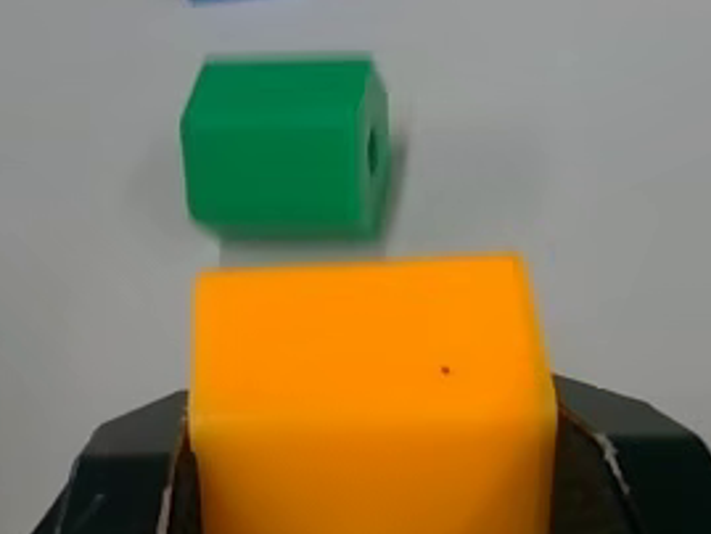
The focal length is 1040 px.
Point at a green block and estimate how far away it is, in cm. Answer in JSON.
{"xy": [286, 133], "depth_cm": 17.0}
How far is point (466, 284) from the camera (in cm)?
9.0
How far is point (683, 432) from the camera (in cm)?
7.6
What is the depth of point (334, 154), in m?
0.170
